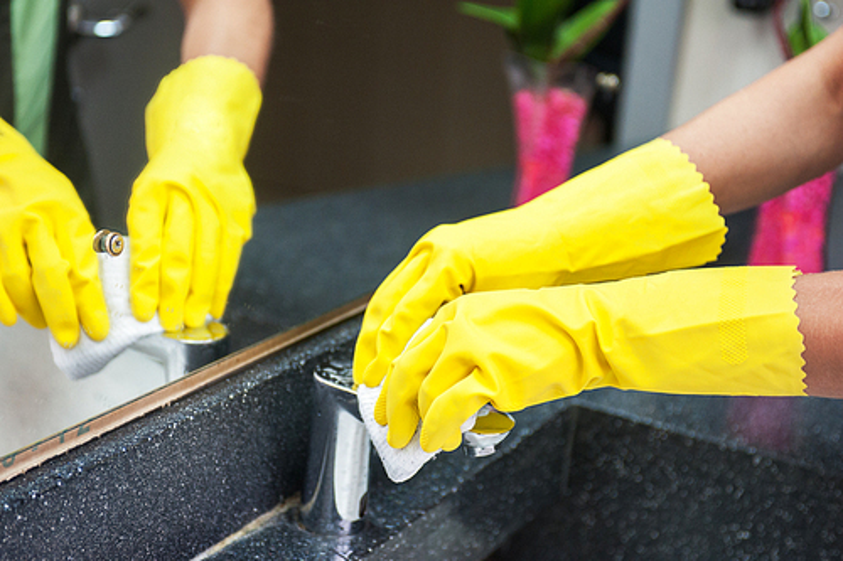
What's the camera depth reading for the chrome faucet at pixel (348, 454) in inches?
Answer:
31 in
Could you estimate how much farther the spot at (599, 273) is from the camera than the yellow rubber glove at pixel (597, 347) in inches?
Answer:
5 in
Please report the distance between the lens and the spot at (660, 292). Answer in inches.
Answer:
28 in
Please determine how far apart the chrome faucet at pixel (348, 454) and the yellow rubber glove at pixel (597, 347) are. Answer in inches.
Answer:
7 in
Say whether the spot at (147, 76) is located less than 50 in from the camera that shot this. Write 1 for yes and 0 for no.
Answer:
1
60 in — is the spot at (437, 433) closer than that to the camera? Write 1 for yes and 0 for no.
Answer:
1
